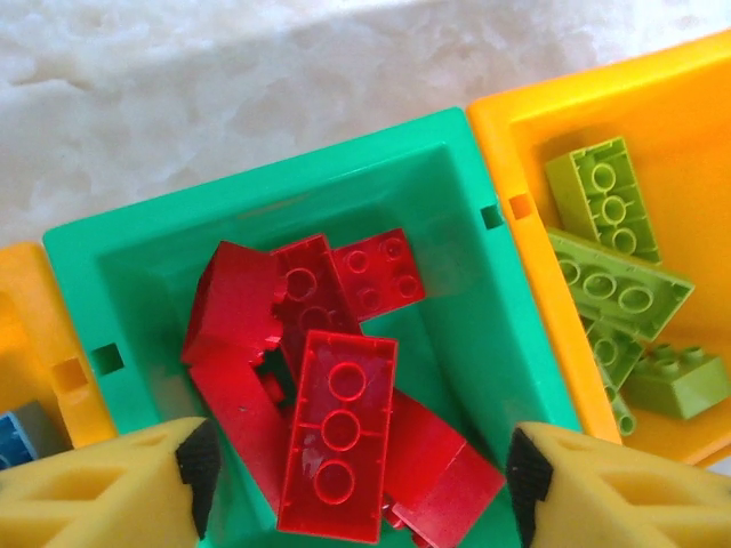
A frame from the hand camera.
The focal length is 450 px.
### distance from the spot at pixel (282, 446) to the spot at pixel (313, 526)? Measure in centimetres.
2.8

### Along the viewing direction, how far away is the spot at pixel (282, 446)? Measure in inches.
6.2

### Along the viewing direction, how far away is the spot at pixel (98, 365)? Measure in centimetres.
11.0

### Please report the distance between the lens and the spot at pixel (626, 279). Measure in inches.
7.7

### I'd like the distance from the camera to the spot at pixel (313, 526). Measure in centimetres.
14.0

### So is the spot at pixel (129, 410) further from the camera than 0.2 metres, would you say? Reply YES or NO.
NO

